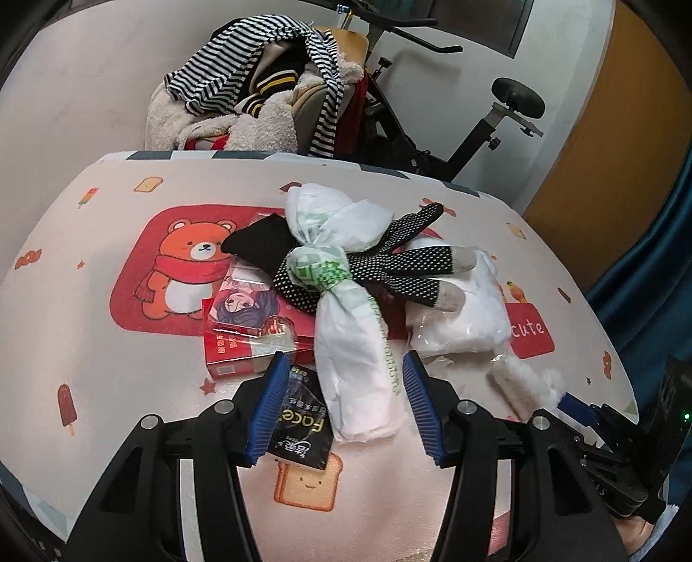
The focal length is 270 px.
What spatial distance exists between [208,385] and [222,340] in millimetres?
38

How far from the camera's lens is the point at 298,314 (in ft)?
0.61

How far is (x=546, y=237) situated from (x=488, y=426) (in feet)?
2.28

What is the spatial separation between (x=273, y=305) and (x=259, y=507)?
0.465ft

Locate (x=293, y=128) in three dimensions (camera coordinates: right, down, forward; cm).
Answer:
(-11.1, -34.7, 49.7)

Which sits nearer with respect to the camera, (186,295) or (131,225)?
(186,295)

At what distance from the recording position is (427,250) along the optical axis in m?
0.21

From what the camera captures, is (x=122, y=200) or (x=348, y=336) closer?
(x=348, y=336)

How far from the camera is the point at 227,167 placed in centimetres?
36.0

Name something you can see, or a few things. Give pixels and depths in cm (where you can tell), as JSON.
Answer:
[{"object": "red box", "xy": [242, 350], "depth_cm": 16.3}, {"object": "table", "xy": [87, 242]}, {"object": "small black packet", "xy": [299, 428], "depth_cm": 14.4}, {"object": "knotted white plastic bag", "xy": [342, 303], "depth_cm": 15.8}, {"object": "black dotted glove", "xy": [389, 264], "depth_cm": 20.2}, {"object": "exercise bike", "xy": [479, 129], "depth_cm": 72.2}]

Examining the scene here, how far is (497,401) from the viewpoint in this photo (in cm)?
20.0

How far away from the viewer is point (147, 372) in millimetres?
153

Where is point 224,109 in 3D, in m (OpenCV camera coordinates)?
(-0.341, -0.508, 0.578)

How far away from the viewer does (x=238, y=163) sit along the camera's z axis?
0.38 m

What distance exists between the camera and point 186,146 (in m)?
0.56

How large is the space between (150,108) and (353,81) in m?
0.64

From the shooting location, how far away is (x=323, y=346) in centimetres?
15.5

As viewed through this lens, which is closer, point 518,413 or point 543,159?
point 518,413
